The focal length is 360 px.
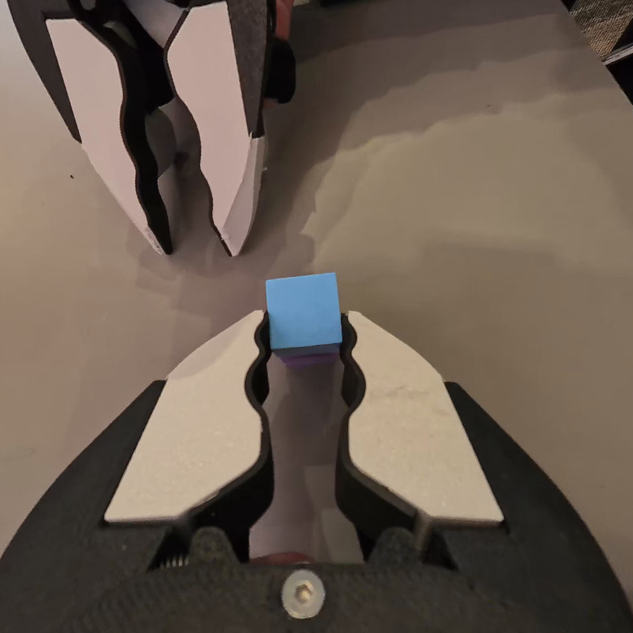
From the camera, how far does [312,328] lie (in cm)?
12.1

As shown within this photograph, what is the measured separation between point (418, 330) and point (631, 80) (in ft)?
0.85

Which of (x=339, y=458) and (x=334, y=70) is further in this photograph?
(x=334, y=70)

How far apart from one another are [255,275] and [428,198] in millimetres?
103

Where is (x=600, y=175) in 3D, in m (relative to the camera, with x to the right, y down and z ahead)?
(0.152, -0.074, 0.204)

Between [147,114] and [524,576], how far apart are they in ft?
0.72

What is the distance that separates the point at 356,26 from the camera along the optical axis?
0.771ft

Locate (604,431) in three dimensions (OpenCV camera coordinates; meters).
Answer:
(0.133, 0.054, 0.165)

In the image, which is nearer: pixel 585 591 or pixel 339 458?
pixel 585 591

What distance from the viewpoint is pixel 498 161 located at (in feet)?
0.68

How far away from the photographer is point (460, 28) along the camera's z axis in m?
0.23

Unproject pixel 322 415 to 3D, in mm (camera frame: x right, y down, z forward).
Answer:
(2, 49, 168)

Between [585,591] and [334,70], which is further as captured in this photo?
[334,70]

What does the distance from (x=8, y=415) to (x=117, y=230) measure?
109 mm

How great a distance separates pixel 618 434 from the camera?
0.17m

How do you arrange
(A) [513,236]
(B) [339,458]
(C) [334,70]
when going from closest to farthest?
(B) [339,458]
(A) [513,236]
(C) [334,70]

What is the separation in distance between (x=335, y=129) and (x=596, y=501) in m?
0.23

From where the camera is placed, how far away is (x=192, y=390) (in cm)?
8.7

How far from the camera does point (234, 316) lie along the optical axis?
0.18 m

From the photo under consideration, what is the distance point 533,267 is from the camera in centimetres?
18.9

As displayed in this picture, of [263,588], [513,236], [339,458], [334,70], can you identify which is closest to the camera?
[263,588]

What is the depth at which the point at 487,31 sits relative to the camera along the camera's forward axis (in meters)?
0.23

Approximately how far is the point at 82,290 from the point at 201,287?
2.50 inches
